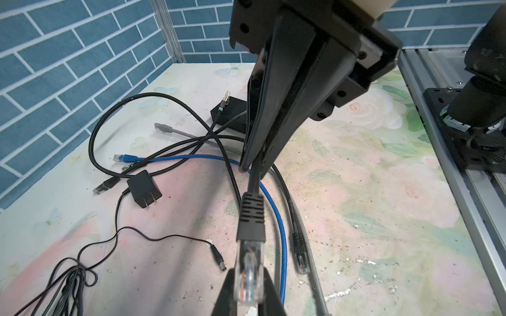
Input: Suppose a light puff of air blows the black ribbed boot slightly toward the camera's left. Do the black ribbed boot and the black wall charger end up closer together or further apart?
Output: closer together
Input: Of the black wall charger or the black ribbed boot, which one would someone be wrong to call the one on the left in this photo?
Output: the black ribbed boot
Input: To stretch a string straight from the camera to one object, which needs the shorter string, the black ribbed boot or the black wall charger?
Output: the black ribbed boot
